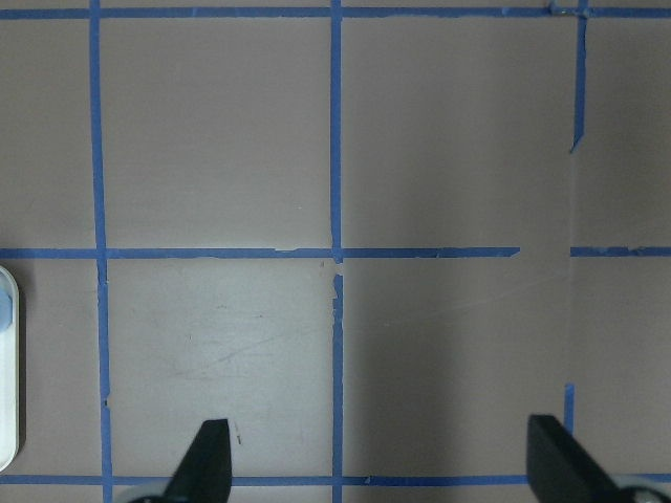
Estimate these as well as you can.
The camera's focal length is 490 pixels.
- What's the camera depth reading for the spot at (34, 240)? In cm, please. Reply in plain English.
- Its depth is about 49.5 cm.
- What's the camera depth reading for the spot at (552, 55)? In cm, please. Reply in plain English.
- Its depth is about 48.2 cm.
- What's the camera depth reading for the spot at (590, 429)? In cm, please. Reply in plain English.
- Its depth is about 50.5 cm.
